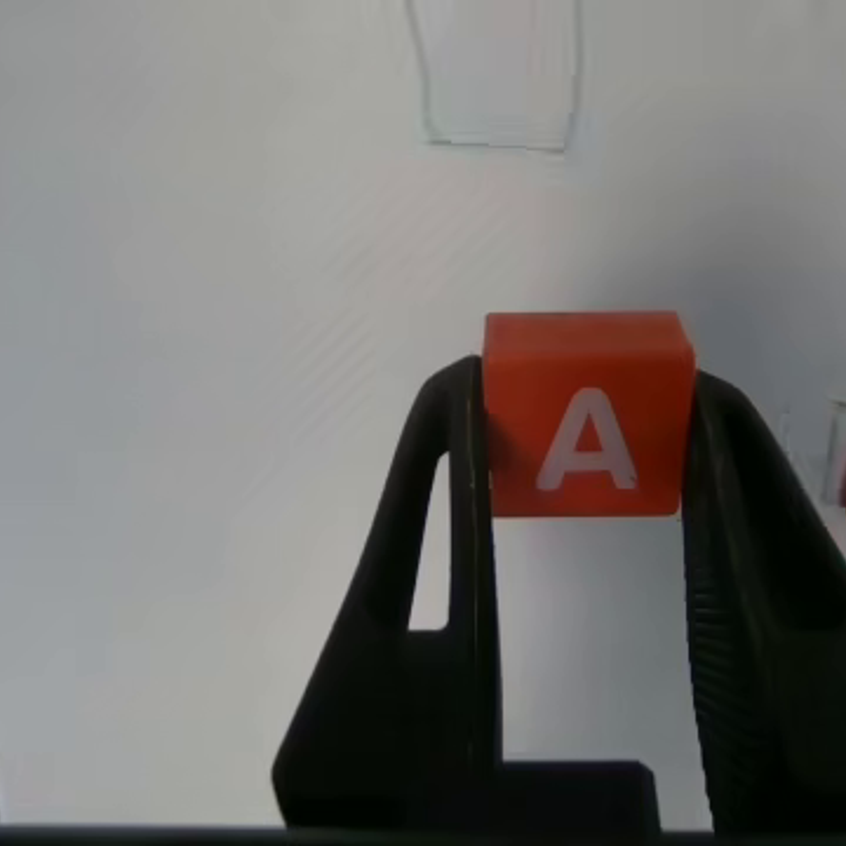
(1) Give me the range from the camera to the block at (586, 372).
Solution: About 10.4 centimeters.
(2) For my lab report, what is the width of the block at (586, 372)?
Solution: About 2.8 centimeters.
